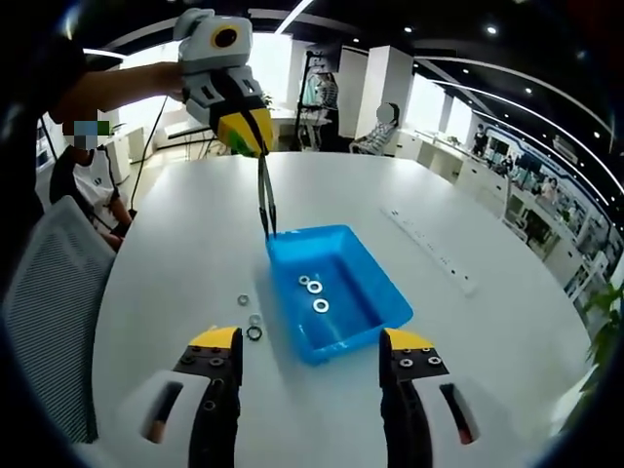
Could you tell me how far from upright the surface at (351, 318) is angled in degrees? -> 90
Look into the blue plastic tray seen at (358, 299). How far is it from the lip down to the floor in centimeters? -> 5
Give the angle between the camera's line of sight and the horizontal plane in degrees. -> 37
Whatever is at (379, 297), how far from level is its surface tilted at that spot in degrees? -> 81
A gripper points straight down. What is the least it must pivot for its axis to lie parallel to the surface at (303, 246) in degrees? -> 8
